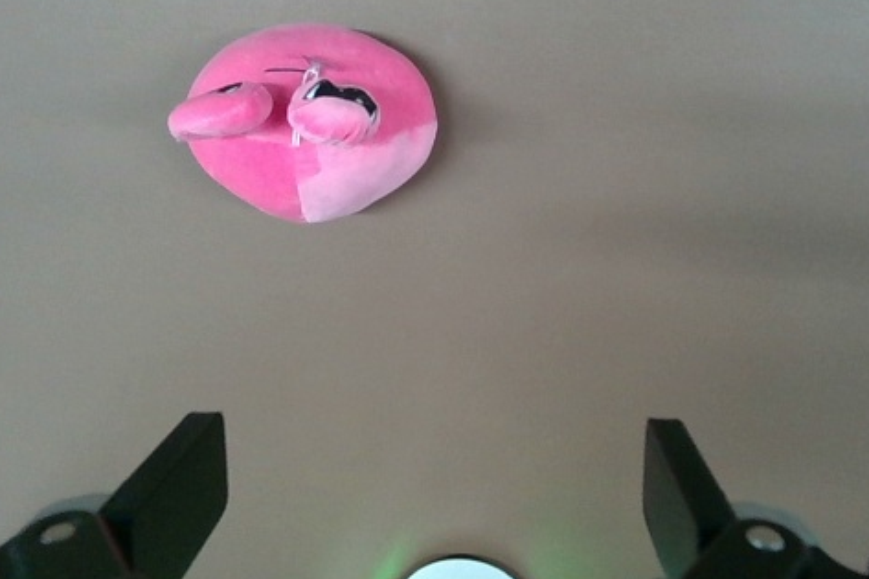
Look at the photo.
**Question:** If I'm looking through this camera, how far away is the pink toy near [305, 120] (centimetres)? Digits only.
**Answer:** 42.6

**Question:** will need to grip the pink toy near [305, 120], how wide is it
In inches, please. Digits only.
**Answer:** 5.9

